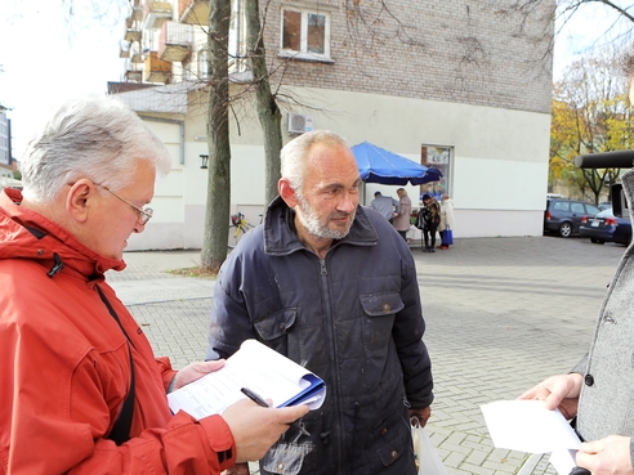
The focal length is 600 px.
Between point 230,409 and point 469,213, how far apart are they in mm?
20915

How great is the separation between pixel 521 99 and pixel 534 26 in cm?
276

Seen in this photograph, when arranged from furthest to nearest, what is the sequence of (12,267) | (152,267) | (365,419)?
1. (152,267)
2. (365,419)
3. (12,267)

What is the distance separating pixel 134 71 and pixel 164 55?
1205cm

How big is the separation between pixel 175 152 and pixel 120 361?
16.6m

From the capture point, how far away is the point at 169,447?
1.39m

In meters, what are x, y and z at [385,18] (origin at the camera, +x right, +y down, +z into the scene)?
(2.26, -7.15, 19.88)

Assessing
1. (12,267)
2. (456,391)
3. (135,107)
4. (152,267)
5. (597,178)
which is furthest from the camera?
(597,178)

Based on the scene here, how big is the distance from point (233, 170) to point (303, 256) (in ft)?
51.8

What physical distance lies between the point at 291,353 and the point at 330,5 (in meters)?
17.8

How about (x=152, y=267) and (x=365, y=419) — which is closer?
(x=365, y=419)

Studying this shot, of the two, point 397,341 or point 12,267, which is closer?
point 12,267

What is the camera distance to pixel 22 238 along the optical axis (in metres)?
1.44

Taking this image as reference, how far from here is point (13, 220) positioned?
1480mm

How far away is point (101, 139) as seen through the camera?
1547mm

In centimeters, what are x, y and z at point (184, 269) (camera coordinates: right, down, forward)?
(-289, 71, 1323)

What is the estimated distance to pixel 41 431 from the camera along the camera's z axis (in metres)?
1.24

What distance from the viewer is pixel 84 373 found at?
1359mm

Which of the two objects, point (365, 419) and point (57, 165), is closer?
point (57, 165)

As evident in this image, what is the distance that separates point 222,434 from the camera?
4.75 ft

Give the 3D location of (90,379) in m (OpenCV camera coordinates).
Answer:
(-0.52, 0.32, 1.38)

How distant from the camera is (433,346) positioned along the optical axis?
7.36 meters

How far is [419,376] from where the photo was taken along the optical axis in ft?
8.87
